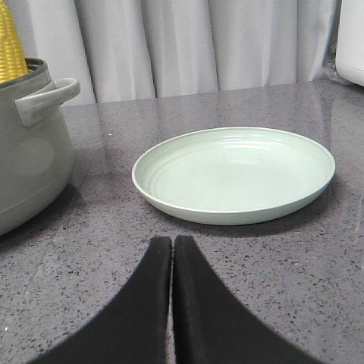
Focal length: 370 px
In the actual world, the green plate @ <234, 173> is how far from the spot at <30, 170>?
My estimate is 20.5 centimeters.
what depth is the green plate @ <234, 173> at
40.5 centimeters, roughly.
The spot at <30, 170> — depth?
32.6 centimeters, roughly.
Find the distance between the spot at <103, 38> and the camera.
The depth is 72.3 centimeters.
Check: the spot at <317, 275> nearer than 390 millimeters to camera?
Yes.
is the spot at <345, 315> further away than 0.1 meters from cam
Yes.
